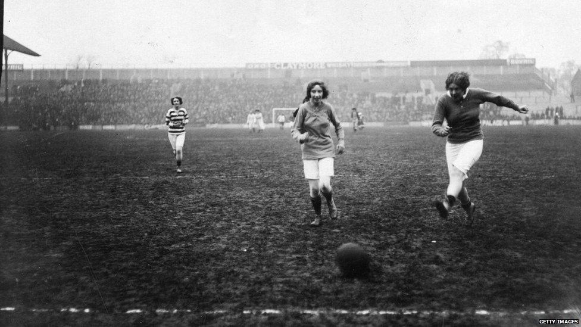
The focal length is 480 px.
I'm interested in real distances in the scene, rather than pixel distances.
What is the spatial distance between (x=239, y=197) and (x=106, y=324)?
17.8 feet

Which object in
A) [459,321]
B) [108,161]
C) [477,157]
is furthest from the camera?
[108,161]

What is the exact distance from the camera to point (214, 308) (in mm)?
3688

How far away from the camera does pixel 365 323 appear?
11.1ft

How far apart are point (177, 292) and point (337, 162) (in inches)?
428

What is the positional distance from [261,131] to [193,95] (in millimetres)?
22834

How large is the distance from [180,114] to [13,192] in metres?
4.79

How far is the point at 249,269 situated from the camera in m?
4.67

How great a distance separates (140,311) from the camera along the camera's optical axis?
365 centimetres

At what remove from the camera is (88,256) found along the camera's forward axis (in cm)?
516

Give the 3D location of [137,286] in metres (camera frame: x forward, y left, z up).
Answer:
(4.18, 1.33, -1.07)

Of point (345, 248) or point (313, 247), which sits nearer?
point (345, 248)

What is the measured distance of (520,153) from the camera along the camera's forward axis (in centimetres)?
1630

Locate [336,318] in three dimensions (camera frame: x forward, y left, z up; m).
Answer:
(3.46, -0.33, -1.12)

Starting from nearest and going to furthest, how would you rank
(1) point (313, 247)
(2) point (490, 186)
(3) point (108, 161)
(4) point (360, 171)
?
(1) point (313, 247) < (2) point (490, 186) < (4) point (360, 171) < (3) point (108, 161)

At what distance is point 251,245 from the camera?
5555mm

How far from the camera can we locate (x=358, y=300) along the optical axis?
3812 mm

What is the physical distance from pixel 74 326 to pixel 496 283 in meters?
3.40

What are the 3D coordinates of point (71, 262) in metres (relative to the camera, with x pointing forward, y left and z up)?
(4.92, 2.24, -1.02)

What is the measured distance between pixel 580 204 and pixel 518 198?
916mm

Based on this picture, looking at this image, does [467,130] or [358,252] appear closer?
[358,252]

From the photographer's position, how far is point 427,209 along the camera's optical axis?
744 centimetres

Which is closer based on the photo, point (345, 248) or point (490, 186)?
point (345, 248)
